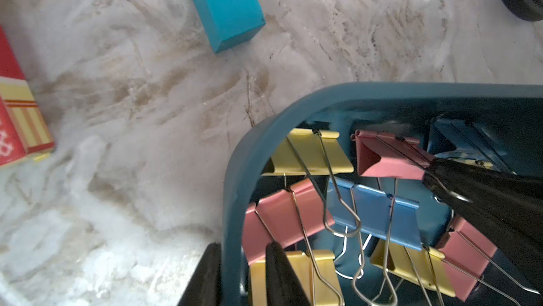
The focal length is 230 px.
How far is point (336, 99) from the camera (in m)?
0.078
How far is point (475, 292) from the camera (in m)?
0.181
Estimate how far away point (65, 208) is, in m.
0.116
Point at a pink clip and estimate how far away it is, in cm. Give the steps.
Pixel: (381, 162)
Endpoints: (391, 177), (394, 134)
Size in the image = √((394 − 391)² + (177 − 134)²) = 43 px
True size ≈ 2.7 cm
Distance = focal length × true size ÷ size in the image = 230 × 2.7 ÷ 43 = 14.4 cm
